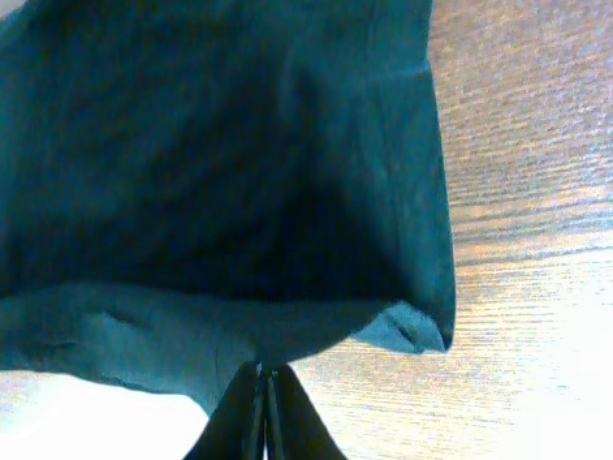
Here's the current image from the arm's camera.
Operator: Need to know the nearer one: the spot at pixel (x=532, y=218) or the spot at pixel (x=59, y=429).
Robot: spot at pixel (x=532, y=218)
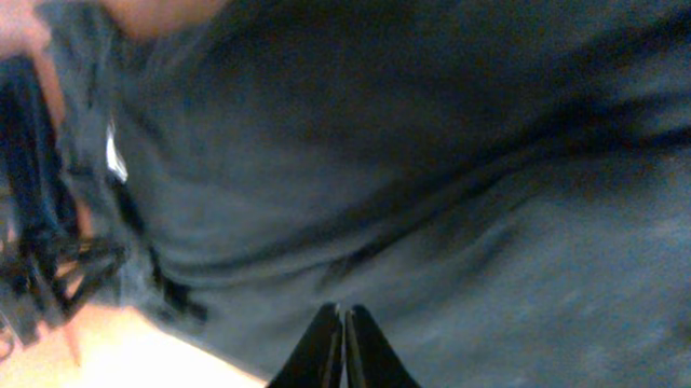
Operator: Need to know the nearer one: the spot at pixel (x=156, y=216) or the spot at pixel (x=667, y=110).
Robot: spot at pixel (x=667, y=110)
